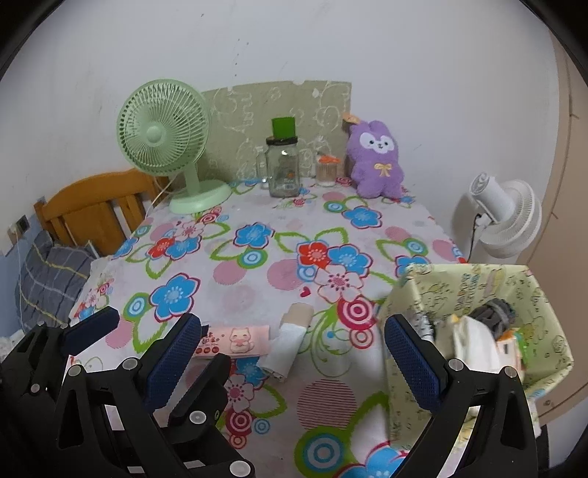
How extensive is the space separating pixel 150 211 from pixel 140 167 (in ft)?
1.136

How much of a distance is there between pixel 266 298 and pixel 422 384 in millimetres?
242

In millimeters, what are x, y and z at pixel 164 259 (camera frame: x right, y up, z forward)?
(-234, -12, 368)

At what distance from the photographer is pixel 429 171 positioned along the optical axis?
60.0 cm

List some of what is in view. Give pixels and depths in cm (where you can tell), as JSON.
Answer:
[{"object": "glass jar", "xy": [282, 170]}, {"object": "tablecloth", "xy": [257, 279], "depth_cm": 32.0}, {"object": "white cloth", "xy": [474, 342], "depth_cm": 13.4}]

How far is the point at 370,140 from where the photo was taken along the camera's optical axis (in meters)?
0.483

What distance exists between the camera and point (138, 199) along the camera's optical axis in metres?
0.641

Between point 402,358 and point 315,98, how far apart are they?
1.989 feet

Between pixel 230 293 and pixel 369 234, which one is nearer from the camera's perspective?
pixel 230 293

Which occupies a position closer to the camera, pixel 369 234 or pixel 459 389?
pixel 459 389

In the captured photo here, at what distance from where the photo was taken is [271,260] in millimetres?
351

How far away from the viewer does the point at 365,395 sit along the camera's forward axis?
18.4 centimetres

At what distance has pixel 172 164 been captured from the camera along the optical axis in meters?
0.398

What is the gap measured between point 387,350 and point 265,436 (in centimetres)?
14.9

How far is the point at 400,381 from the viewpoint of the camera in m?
0.153

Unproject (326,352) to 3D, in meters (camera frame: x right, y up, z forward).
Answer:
(0.037, -0.108, 0.228)

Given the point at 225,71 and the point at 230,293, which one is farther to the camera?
the point at 225,71

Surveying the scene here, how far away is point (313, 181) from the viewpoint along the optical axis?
23.53 inches
